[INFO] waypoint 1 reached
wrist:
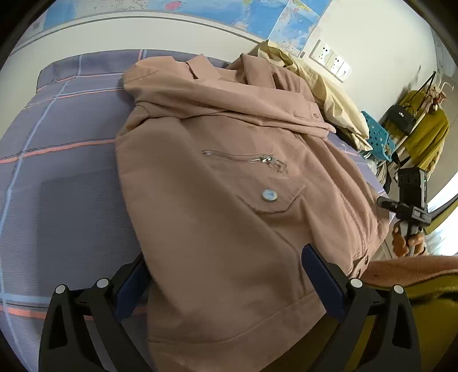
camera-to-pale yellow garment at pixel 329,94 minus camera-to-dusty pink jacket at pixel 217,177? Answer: 22.6 cm.
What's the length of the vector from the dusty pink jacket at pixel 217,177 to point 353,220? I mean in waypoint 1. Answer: 19.0 cm.
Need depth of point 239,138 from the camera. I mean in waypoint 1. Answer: 19.8 cm.
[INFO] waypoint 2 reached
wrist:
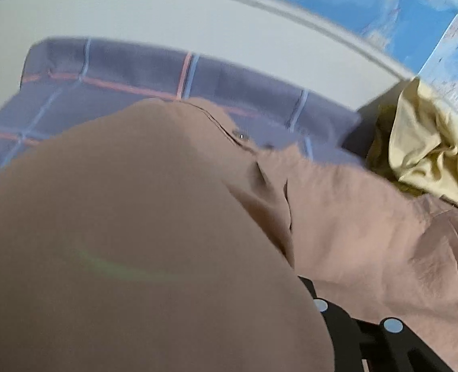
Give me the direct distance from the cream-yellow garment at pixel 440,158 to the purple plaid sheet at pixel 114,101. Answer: 42.4 cm.
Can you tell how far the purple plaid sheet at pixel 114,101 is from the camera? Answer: 27.2 cm.
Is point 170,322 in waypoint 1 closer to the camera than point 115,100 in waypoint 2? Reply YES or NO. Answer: YES.
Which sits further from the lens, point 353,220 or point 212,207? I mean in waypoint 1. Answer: Point 353,220.
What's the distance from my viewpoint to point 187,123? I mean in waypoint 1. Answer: 18.8 cm.
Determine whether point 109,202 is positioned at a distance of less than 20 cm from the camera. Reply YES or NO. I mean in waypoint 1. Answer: YES.
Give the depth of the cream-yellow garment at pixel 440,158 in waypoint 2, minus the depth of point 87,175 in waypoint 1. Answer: 11.7 cm.
